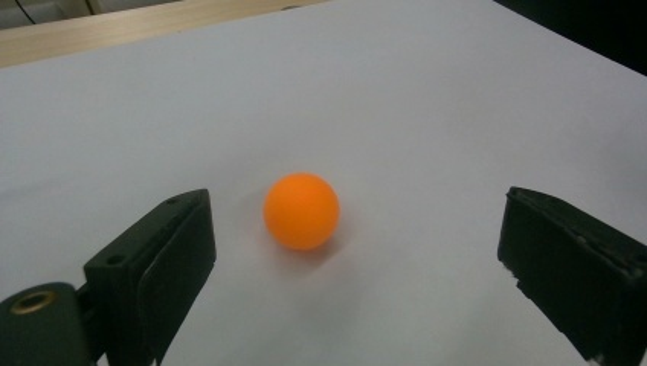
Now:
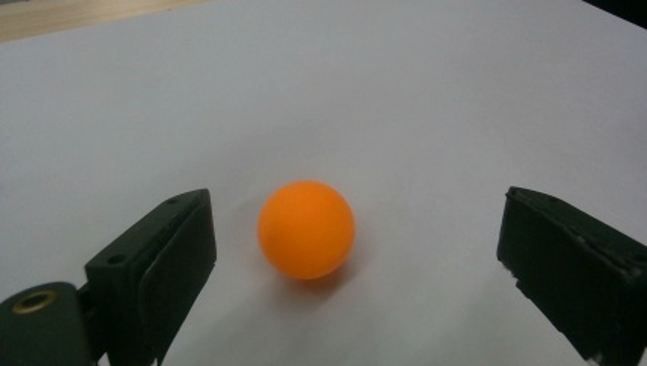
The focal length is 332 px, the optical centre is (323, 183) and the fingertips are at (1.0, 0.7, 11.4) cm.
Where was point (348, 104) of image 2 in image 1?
[338, 112]
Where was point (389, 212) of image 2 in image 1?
[374, 203]
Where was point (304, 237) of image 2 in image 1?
[300, 217]
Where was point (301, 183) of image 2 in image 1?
[297, 176]
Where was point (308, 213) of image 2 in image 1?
[303, 198]
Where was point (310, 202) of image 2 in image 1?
[305, 189]
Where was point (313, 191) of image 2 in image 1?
[307, 181]
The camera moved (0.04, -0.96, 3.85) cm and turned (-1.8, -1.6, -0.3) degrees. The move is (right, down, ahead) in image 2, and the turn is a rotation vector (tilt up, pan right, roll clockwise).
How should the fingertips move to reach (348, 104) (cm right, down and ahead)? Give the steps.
Same point in image 1: (338, 112)
Lens distortion: small
Corrected for the turn = (338, 112) rotated by (1.8, 1.6, 0.3) degrees = (348, 101)
Shift in y = 101 − 104 = -3 px, too small to triangulate
Depth by eye ≈ 22.0 cm
Right of the camera = (x − centre x) × depth ÷ focal length = (348 − 323) × 22.0 ÷ 332 = 1.7 cm
Down from the camera = (y − centre y) × depth ÷ focal length = (104 − 183) × 22.0 ÷ 332 = -5.2 cm
Offset = (right, down, depth) − fingertips = (1.7, -5.2, 22.0) − (1.0, 0.7, 11.4) = (0.7, -5.9, 10.6) cm
Between the fingers? no
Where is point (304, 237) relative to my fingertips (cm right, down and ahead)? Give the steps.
Same point in image 1: (300, 217)
Lens distortion: small
Corrected for the turn = (300, 217) rotated by (1.8, 1.6, 0.3) degrees = (309, 206)
Shift in y = 206 − 237 = -31 px
Pixels from centre = 206 − 183 = 23 px
Depth = (focal length × move down − pixels from centre × move ahead) ÷ shift = (332 × (-0.96) − 23 × 3.85) ÷ (-31) = (-318.72 − 88.55) ÷ (-31) = -407.27 ÷ (-31) = 13.1 cm
Right of the camera = (x − centre x) × depth ÷ focal length = (304 − 323) × 13.1 ÷ 332 = -0.7 cm
Down from the camera = (y − centre y) × depth ÷ focal length = (237 − 183) × 13.1 ÷ 332 = 2.1 cm
Offset = (right, down, depth) − fingertips = (-0.7, 2.1, 13.1) − (1.0, 0.7, 11.4) = (-1.7, 1.4, 1.7) cm
Between the fingers? no
